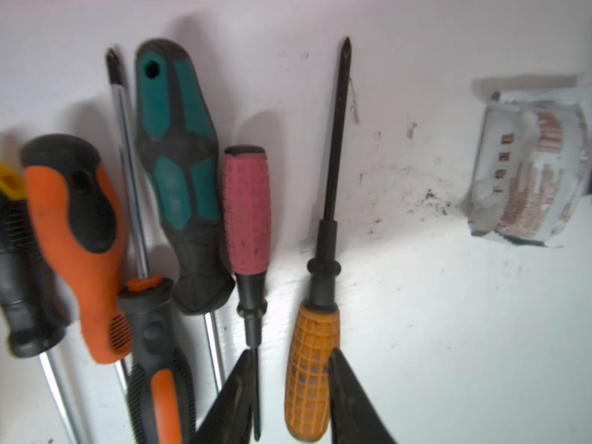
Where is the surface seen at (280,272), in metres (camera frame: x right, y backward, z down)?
(-0.009, -0.138, 0.026)

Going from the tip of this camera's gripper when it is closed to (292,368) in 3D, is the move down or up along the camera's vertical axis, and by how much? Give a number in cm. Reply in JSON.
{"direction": "down", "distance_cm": 2.1}

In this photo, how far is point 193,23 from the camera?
112mm

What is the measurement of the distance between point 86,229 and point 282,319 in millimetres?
104

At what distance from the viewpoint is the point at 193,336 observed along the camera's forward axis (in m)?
0.14

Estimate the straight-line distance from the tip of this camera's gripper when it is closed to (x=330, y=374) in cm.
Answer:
1.6

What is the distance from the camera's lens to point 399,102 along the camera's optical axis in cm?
12.8

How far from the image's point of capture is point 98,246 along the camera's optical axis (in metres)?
0.11

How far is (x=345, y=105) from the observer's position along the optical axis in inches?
4.75

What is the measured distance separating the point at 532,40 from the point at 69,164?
0.22 m

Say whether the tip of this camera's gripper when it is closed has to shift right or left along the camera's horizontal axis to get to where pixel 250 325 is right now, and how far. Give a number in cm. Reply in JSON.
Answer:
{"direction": "left", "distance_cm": 2.1}

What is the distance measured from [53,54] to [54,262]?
0.289ft

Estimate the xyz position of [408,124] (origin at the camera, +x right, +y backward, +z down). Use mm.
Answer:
(58, -130, -47)

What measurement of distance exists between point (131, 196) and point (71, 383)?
112mm

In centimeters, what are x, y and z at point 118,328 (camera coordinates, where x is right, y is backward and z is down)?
(-8.7, -11.8, 4.8)

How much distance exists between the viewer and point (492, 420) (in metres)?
0.17

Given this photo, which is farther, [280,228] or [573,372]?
[573,372]

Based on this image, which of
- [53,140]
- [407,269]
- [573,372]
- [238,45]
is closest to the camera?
[53,140]

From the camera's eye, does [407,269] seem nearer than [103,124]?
No

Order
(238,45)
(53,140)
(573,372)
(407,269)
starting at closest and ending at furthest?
(53,140) < (238,45) < (407,269) < (573,372)

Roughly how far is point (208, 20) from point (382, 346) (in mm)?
186

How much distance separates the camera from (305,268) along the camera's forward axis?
139mm

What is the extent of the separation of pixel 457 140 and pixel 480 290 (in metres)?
0.08

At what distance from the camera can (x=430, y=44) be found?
0.12 metres

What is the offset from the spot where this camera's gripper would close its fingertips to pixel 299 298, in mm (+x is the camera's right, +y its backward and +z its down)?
(5, -46, -10)

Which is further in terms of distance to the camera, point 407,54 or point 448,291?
point 448,291

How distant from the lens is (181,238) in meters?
0.10
